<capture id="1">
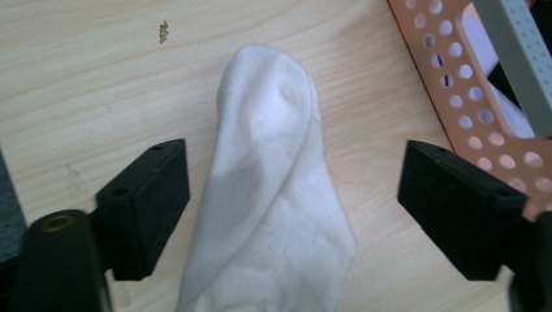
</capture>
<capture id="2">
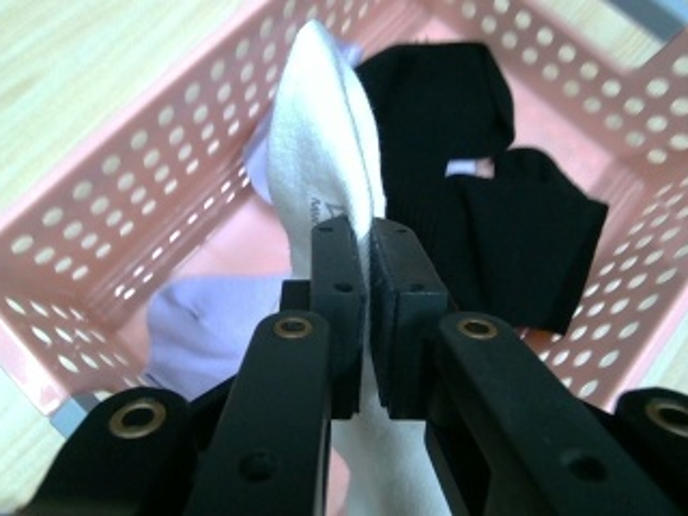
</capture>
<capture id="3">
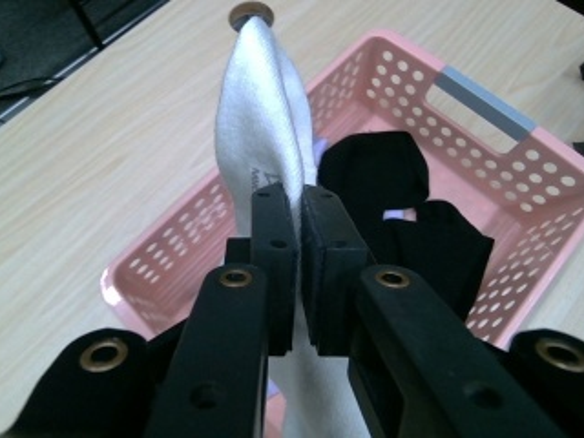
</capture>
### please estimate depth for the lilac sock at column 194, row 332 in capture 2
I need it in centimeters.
About 22.9 centimeters.

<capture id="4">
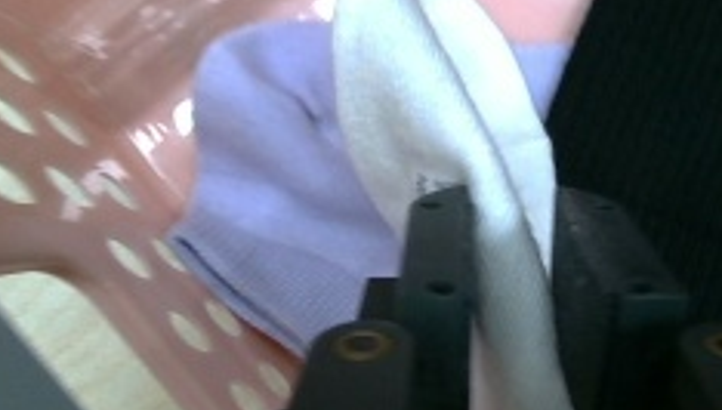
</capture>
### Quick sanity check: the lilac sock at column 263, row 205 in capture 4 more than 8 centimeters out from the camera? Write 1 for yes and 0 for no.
1

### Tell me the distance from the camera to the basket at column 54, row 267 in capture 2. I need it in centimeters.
About 19.9 centimeters.

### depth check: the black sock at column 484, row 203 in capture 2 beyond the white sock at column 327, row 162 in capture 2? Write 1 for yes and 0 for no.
1

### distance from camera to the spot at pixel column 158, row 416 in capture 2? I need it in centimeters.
About 6.1 centimeters.

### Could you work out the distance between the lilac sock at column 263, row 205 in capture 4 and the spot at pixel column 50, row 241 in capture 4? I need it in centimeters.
About 5.0 centimeters.

